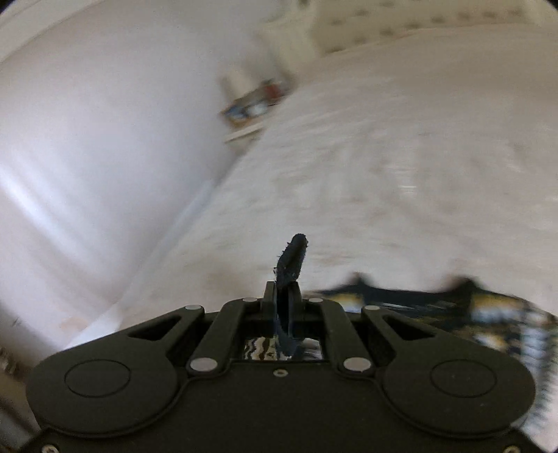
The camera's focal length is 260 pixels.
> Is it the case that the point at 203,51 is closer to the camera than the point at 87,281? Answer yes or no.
No
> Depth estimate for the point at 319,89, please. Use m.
Approx. 1.004 m
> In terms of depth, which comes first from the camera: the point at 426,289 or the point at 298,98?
The point at 426,289
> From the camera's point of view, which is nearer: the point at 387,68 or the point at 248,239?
The point at 248,239
